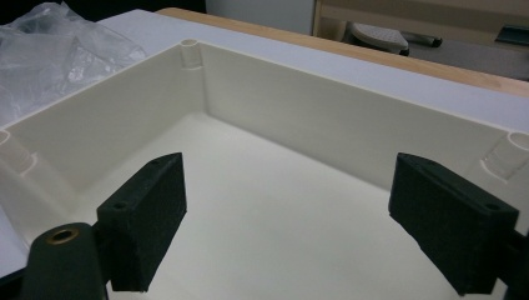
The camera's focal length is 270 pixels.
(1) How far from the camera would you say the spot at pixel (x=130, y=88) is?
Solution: roughly 23.4 centimeters
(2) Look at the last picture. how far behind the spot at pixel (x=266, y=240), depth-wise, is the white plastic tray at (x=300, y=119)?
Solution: roughly 4.8 centimeters
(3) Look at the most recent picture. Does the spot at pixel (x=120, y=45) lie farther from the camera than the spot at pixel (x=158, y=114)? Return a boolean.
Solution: true
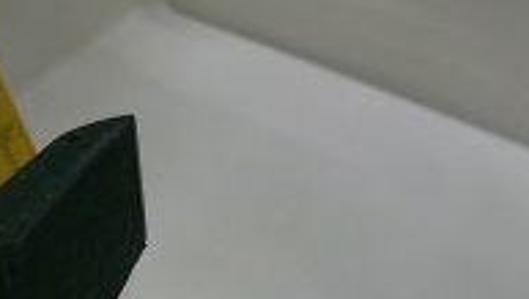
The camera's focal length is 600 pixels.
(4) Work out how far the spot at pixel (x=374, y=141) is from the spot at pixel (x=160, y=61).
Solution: roughly 10.9 centimeters
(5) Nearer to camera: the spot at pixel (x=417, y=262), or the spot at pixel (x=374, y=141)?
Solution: the spot at pixel (x=417, y=262)
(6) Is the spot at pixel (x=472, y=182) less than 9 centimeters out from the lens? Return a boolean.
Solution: false
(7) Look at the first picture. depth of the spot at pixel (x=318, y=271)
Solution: roughly 18.2 centimeters
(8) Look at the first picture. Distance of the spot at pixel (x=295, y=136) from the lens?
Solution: roughly 25.8 centimeters
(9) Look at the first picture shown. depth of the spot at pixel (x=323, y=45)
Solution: roughly 47.8 centimeters
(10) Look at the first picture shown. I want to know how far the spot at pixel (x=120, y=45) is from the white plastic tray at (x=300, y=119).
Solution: roughly 29.6 centimeters
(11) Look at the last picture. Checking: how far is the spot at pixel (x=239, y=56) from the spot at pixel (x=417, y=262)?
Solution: roughly 13.1 centimeters
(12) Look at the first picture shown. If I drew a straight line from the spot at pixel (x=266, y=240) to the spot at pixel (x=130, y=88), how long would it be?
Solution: roughly 17.2 centimeters
